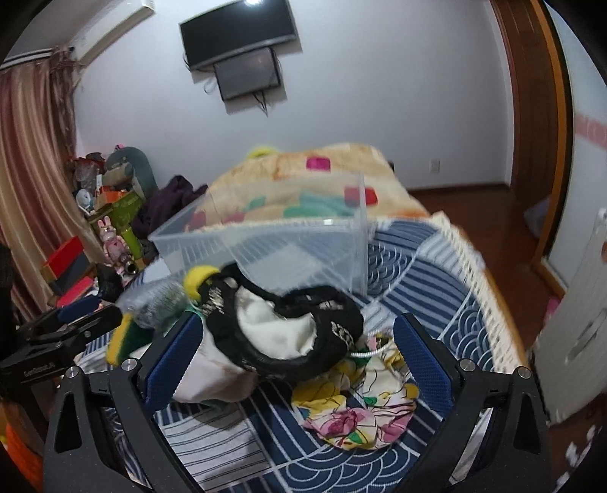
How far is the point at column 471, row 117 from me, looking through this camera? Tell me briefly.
The distance between the lens and the point at column 471, row 117 is 1210 mm.
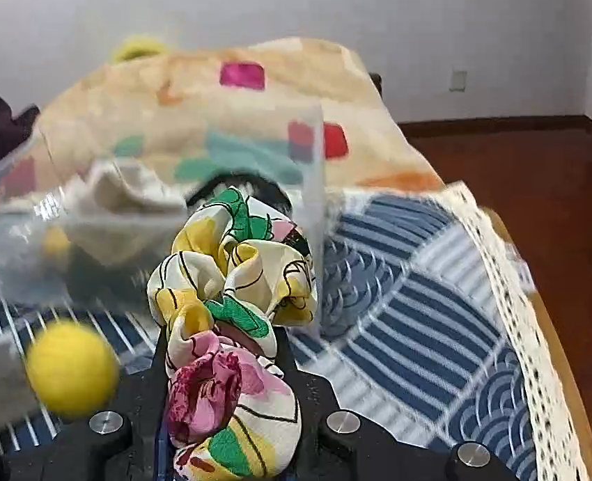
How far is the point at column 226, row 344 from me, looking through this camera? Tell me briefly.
The distance between the lens and the point at column 226, row 344 is 93 mm.
